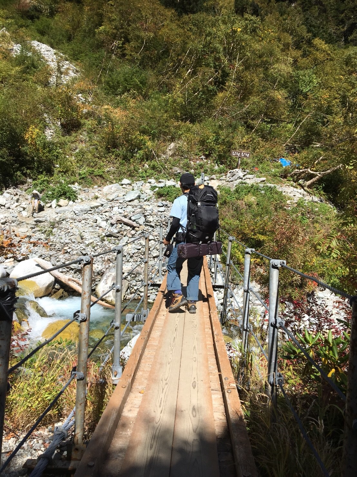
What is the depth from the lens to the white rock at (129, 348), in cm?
415.6
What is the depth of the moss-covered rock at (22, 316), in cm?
577.3
